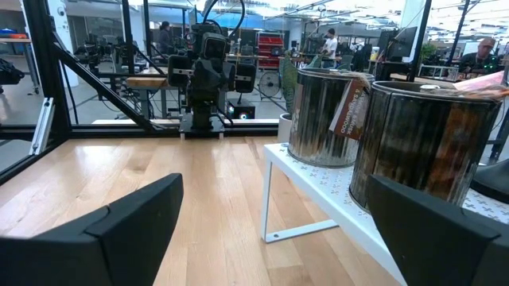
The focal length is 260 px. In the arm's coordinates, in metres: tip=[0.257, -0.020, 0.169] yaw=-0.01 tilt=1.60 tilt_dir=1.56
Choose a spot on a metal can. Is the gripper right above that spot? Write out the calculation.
Metal can: at (428, 129)
Spot straight below the gripper: below the image
Offset right in the image ~ 0.094 m
Offset up in the image ~ 0.050 m
Image right, in the arm's axes = (cos(yaw), sin(yaw)) = (cos(-0.01), sin(-0.01)) = (1.000, -0.010)
Image up, in the arm's axes = (-sin(yaw), cos(yaw)) = (0.010, 1.000)
Move = offset right * image right + offset up * image up = 0.094 * (1.000, -0.010) + 0.050 * (0.010, 1.000) = (0.095, 0.049) m
New position = tip + move = (0.257, -0.020) + (0.095, 0.049) = (0.352, 0.029) m
Distance to move = sqrt(0.095**2 + 0.049**2) = 0.107 m
Lined up (within 0.02 m)? 0.107 >= 0.02, so no
